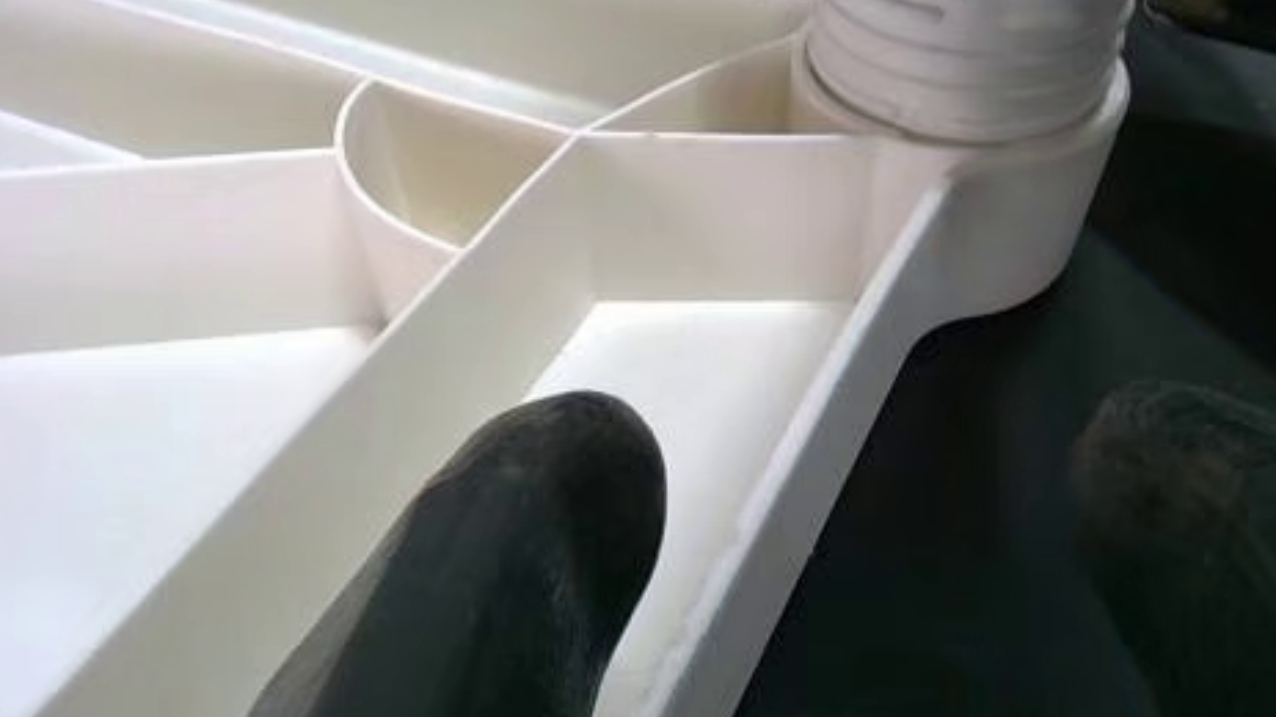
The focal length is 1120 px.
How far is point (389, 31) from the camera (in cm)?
18.4
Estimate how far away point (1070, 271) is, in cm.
17.2
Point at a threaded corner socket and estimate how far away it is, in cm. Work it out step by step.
Pixel: (971, 81)
Edge pixels: (814, 7), (1120, 49)
Size in pixels = sqrt((1120 - 814)^2 + (49 - 7)^2) = 309 px
Physical size ≈ 3.8 cm
Depth = focal length * physical size / size in pixels = 1120 * 3.8 / 309 = 13.8 cm
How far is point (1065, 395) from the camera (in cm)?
15.8
